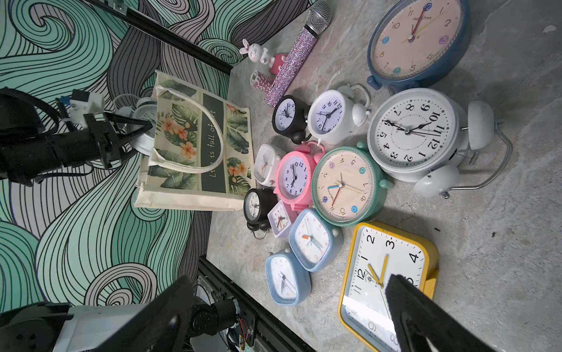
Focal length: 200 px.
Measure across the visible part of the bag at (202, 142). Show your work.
Physical span ~ 31.6 cm
Endpoints: (191, 209), (212, 93)
Span in the image = sqrt((212 - 191)**2 + (209 - 93)**2) = 118 px
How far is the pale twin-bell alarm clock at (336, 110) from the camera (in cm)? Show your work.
Physical span ~ 8.8 cm
Endpoints: (322, 93), (353, 130)
Span in the image = sqrt((353 - 322)**2 + (130 - 93)**2) = 48 px
Depth = focal length * physical span / span in the image = 200 * 8.8 / 48 = 36.7 cm
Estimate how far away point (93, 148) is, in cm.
37.4
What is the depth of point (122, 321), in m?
0.375
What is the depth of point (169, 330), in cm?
8.3
